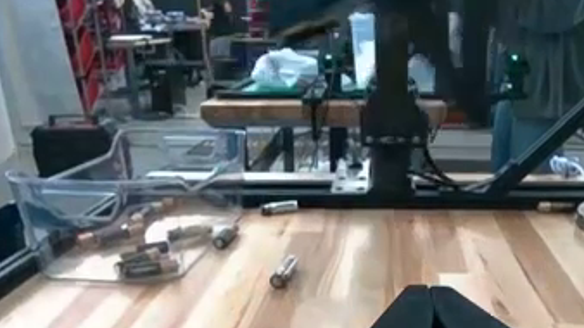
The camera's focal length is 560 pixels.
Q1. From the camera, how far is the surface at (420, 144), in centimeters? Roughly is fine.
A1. 74 centimeters

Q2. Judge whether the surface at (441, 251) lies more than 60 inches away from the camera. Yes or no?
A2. no

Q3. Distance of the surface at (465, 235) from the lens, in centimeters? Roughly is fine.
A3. 65 centimeters

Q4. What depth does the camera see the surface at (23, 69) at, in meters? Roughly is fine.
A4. 4.46 meters

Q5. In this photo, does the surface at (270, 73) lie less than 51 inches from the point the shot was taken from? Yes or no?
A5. no

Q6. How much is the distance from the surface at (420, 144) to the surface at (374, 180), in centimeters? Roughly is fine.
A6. 8 centimeters

